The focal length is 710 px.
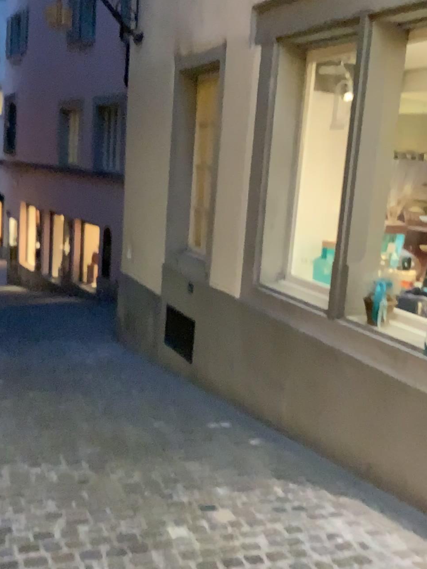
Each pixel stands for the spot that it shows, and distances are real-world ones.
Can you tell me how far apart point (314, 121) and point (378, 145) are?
694 millimetres

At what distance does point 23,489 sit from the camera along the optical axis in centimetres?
349

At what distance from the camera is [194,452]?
420 cm

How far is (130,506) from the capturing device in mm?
3338

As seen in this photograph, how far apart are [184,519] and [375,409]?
120cm

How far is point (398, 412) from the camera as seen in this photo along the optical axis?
3.60 metres

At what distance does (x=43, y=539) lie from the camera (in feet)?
9.61

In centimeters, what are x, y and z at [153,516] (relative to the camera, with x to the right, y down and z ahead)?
(-27, 105, 323)

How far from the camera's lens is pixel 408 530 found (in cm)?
319

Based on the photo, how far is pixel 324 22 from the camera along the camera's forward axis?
4.33 m

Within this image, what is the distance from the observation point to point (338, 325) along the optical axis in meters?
4.20

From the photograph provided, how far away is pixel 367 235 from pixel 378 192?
0.81 feet

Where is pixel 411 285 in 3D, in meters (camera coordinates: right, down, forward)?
(1.11, 0.01, 4.07)

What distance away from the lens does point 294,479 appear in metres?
3.80

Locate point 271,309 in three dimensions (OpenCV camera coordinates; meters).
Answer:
(0.39, 0.17, 4.88)
